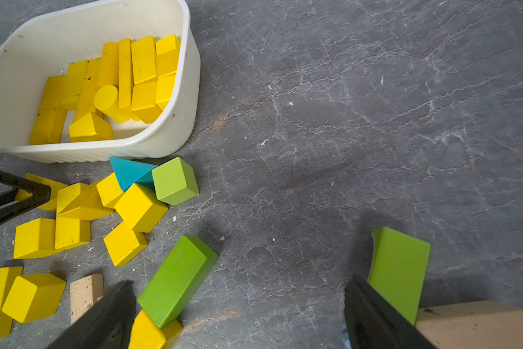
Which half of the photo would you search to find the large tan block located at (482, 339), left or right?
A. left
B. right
B. right
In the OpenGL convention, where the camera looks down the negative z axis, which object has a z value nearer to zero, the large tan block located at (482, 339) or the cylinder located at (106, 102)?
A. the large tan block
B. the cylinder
A. the large tan block
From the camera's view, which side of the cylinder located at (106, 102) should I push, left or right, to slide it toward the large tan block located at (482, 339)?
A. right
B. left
B. left
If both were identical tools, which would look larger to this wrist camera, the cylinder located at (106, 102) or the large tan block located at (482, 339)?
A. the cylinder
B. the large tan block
B. the large tan block
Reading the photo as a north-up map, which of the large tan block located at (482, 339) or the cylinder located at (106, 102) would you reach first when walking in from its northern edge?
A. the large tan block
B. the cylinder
B. the cylinder
